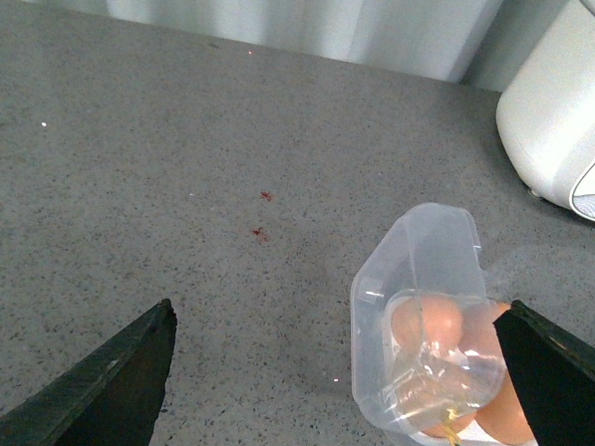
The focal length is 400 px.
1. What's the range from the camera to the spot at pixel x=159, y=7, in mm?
529
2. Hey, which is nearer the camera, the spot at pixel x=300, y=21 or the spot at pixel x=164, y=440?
spot at pixel x=164, y=440
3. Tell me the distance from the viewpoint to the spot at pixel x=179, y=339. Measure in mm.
266
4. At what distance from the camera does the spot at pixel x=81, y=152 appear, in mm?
366
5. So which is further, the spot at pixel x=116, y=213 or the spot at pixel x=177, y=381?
spot at pixel x=116, y=213
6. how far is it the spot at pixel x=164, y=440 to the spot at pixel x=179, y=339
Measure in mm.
62
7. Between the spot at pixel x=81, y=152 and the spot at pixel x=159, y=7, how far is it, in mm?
275
